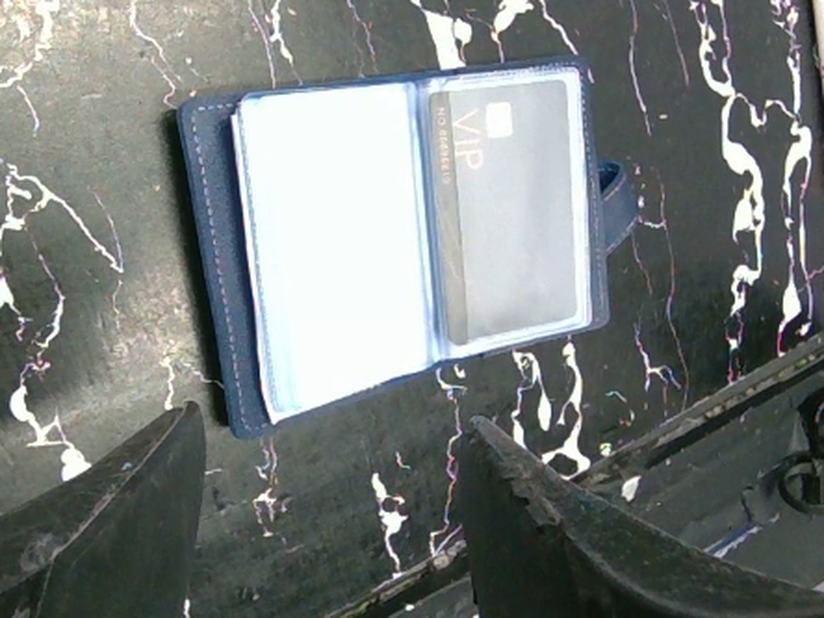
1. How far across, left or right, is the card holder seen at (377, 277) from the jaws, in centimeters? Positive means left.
-1.5
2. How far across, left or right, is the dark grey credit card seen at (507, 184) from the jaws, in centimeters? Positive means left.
-6.1
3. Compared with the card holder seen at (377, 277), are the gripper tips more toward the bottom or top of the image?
bottom
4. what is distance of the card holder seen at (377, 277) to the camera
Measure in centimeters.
26.1
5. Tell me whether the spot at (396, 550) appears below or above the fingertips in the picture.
below
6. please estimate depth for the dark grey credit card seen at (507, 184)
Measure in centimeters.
27.7
